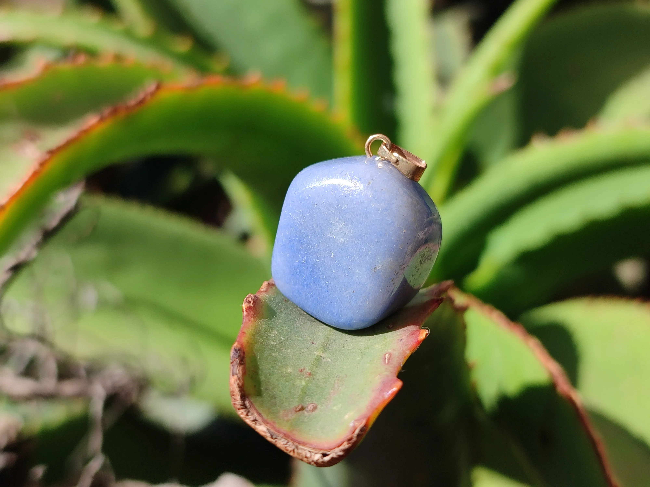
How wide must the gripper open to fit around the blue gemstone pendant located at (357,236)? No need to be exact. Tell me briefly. That'd be about 0.02 m.
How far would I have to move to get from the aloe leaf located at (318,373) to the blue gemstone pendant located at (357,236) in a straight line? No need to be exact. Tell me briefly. Approximately 0.02 m.
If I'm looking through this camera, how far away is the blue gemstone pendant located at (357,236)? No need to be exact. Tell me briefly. Roughly 0.10 m from the viewpoint.
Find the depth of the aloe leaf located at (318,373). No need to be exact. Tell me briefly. Somewhere near 0.10 m.
